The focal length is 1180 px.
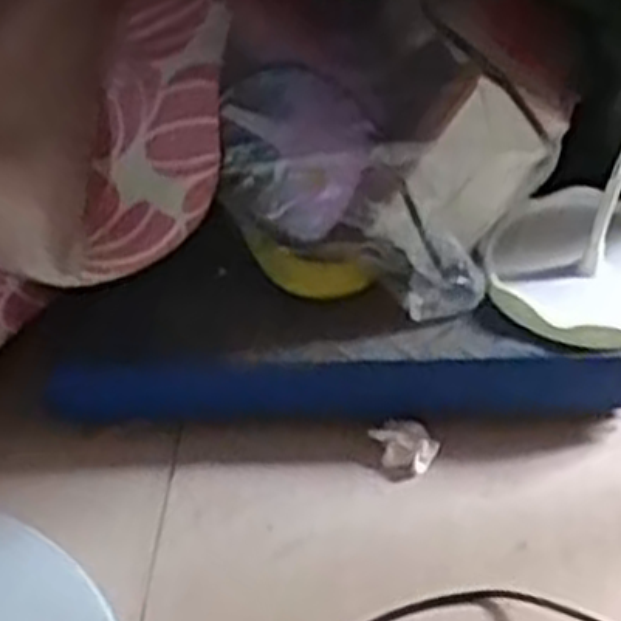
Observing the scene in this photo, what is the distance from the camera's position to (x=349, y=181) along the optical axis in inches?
28.88

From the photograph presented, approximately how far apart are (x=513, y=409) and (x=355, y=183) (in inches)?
7.64

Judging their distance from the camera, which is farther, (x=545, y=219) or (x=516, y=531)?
(x=545, y=219)

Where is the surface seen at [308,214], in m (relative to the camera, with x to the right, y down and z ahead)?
(-0.001, -0.059, 0.746)

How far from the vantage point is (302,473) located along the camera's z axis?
0.788 metres

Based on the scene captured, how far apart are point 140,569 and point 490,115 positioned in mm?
350

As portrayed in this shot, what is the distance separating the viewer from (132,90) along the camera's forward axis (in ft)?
2.404

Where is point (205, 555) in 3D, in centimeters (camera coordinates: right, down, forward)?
(-6.5, 15.2, 72.8)

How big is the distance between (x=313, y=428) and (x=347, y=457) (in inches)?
1.21

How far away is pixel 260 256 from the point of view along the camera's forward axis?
2.615 feet

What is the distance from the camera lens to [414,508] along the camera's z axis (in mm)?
769

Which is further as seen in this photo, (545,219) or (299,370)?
(545,219)

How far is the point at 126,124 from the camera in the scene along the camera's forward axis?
73.1 centimetres

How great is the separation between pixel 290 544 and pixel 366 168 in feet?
0.785

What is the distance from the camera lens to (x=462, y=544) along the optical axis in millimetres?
748

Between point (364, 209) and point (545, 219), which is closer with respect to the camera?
point (364, 209)

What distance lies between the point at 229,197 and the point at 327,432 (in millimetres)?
170

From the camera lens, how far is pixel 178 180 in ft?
2.367

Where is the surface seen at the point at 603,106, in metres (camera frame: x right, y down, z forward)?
(0.215, -0.150, 0.874)

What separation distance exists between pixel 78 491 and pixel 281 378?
0.148m

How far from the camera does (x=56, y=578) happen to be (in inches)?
26.80
